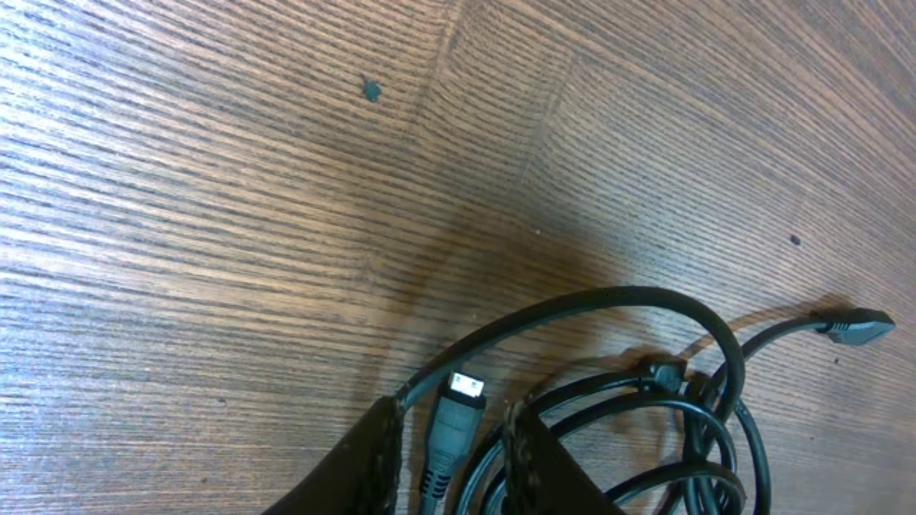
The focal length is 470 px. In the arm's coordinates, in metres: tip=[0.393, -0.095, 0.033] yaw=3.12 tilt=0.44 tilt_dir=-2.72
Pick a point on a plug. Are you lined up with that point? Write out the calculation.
Plug: pixel (460, 406)
Spot straight below the gripper: (394, 335)
Offset right in the picture ≈ 0.018 m
Offset up in the picture ≈ -0.024 m
Picture right, in the arm's axes = (cos(yaw), sin(yaw)) = (cos(3.12), sin(3.12)) = (-1.000, 0.022)
Picture up, in the arm's axes = (-sin(yaw), cos(yaw)) = (-0.022, -1.000)
Move = offset right × picture right + offset up × picture up = 0.018 × (-1.000, 0.022) + (-0.024) × (-0.022, -1.000) = (-0.017, 0.024) m
Goal = tip + move = (0.393, -0.095) + (-0.017, 0.024) = (0.376, -0.071) m
Length of the move = √((-0.017)² + 0.024²) = 0.029 m
Lined up (within 0.02 m)? 0.029 ≥ 0.02, so no
